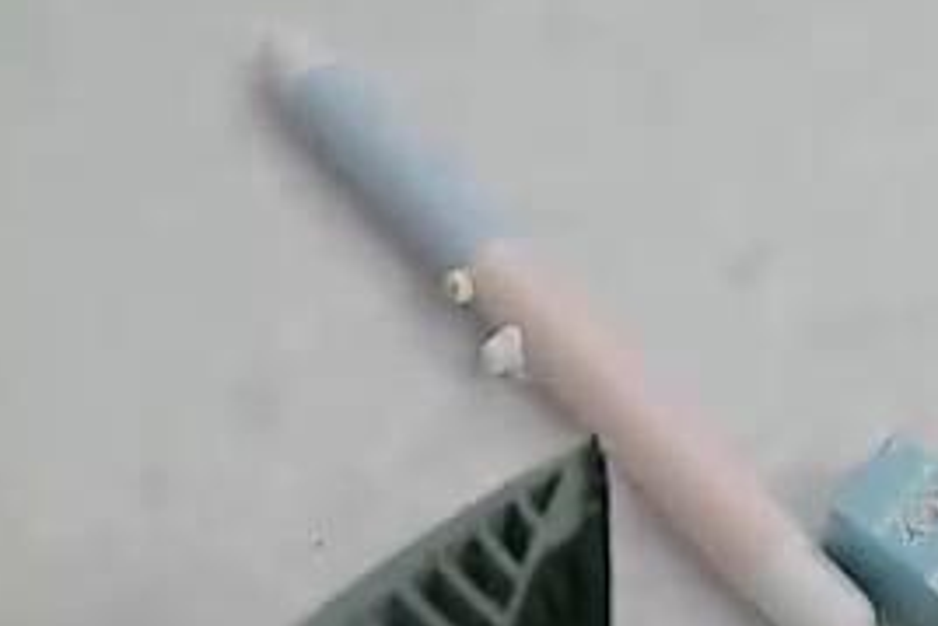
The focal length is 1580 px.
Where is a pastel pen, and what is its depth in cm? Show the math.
Location: (414, 197)
Edges: (527, 377), (593, 310)
Span in the image = √((593 - 527)² + (377 - 310)²) = 94 px
Actual span ≈ 1.3 cm
Distance = focal length × actual span / span in the image = 1580 × 1.3 / 94 = 21.9 cm
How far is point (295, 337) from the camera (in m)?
0.23
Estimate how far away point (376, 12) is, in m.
0.27
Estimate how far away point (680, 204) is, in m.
0.24
